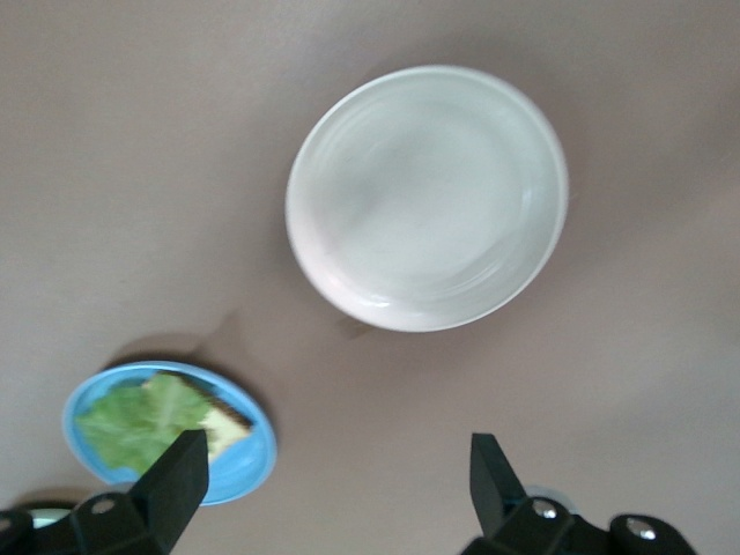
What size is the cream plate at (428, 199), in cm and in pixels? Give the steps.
Actual span ~ 20.0 cm
Opposite edges: (300, 262), (554, 135)
Apparent span = sqrt((554 - 300)**2 + (262 - 135)**2) = 284 px
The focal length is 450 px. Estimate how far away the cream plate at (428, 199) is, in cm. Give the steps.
Distance = focal length * actual span / apparent span = 450 * 20.0 / 284 = 31.7 cm
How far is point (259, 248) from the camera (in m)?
0.36
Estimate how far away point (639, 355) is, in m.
0.42
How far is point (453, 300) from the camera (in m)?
0.37
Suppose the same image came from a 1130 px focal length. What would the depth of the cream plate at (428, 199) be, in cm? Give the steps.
Distance = focal length * actual span / apparent span = 1130 * 20.0 / 284 = 79.6 cm
